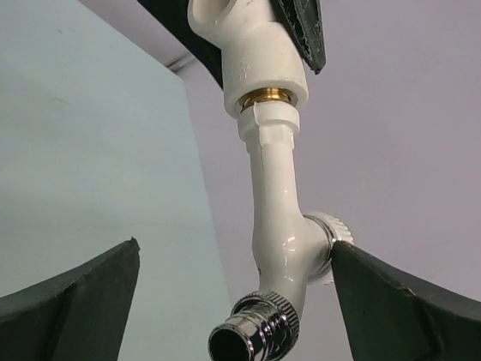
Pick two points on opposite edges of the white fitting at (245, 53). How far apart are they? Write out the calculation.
Actual size ≈ 3.2 cm
Edge pixels: (222, 64), (288, 35)
Size in the image = √((288 − 222)² + (64 − 35)²) = 72 px
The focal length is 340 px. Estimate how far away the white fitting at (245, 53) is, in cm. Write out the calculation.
Distance = focal length × actual size / size in the image = 340 × 3.2 / 72 = 15.1 cm
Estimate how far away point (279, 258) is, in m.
0.125
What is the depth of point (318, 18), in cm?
15.5
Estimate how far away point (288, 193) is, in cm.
13.6
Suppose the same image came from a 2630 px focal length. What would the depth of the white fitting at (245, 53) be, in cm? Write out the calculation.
Distance = focal length × actual size / size in the image = 2630 × 3.2 / 72 = 116.9 cm
